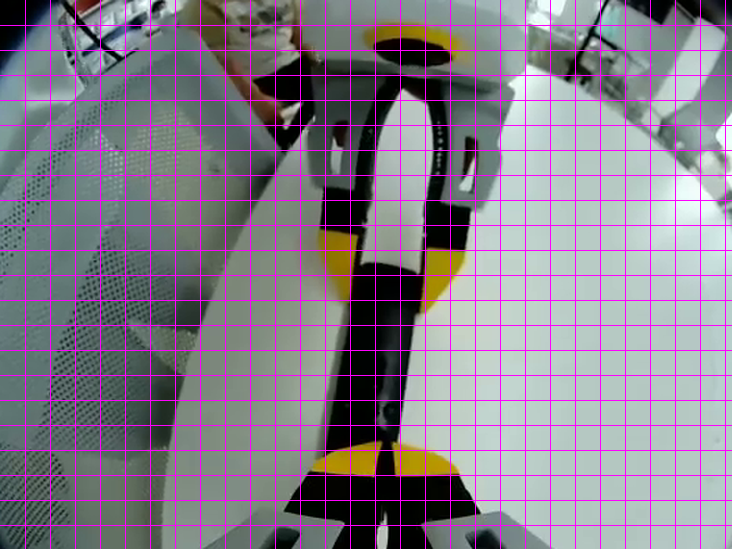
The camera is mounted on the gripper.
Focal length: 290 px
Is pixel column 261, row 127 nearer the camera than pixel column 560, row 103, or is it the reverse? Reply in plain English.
The closer one is pixel column 261, row 127.
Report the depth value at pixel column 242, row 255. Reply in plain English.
It's 0.189 meters away.
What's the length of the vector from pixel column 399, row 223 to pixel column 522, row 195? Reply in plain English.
Roughly 0.121 meters in a straight line.
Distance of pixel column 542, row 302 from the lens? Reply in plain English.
About 0.177 meters.
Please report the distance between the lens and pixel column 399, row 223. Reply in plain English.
Depth: 0.203 meters.
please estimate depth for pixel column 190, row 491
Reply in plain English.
Approximately 0.117 meters.
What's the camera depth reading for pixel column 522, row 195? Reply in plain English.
Roughly 0.221 meters.
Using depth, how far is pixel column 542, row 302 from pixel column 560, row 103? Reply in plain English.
Close to 0.398 meters.
